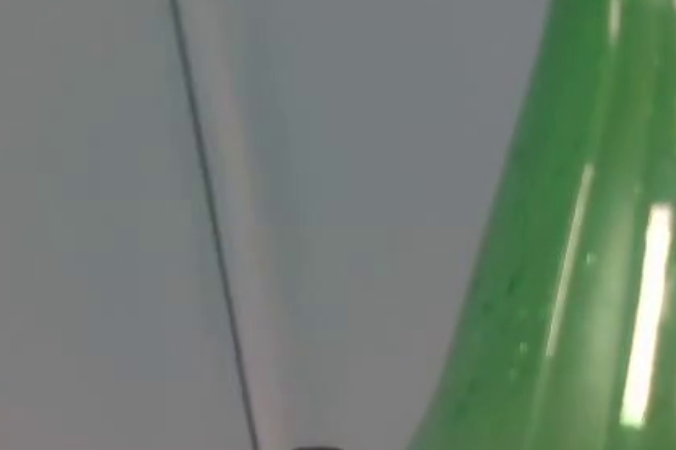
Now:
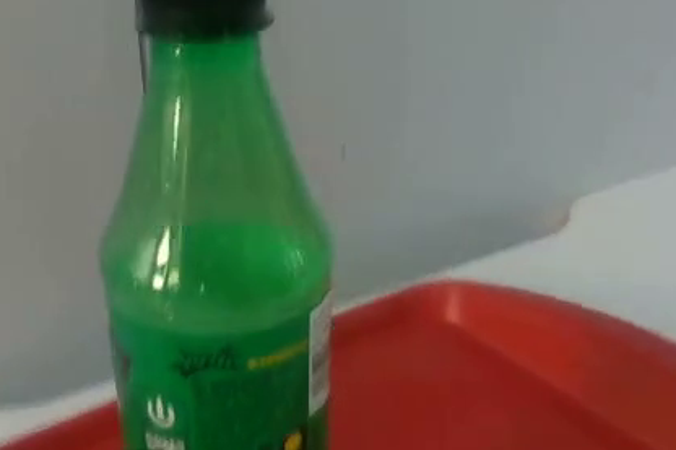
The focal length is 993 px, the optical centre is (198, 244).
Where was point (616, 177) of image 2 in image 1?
out of view
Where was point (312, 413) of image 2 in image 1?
out of view
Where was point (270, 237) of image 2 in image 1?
out of view
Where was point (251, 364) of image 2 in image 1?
out of view
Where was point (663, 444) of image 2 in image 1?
out of view
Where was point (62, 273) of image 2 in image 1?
out of view
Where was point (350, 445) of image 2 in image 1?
out of view
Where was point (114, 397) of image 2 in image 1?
out of view
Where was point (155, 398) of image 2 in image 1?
out of view
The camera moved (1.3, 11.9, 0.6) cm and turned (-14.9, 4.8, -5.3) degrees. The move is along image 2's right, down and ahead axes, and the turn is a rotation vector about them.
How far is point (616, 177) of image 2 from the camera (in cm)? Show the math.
Same point in image 1: out of view, so can't triangulate
Estimated depth ≈ 64.1 cm
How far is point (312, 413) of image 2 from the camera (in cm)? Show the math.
Same point in image 1: out of view, so can't triangulate
Estimated depth ≈ 26.3 cm
